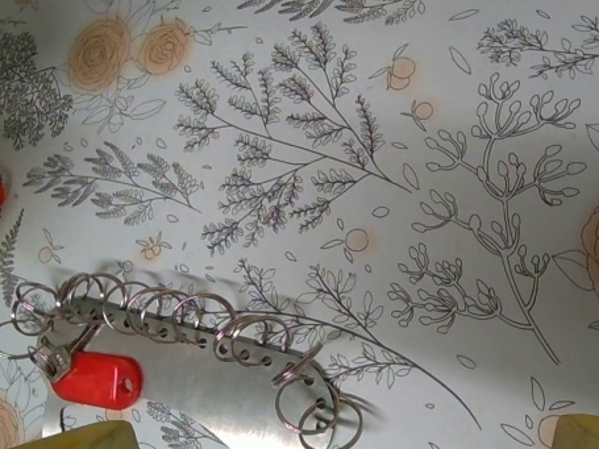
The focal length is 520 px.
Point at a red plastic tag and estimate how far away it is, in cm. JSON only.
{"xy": [103, 381], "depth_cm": 21.8}
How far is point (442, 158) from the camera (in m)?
0.189
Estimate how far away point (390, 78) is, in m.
0.201
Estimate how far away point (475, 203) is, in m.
0.182
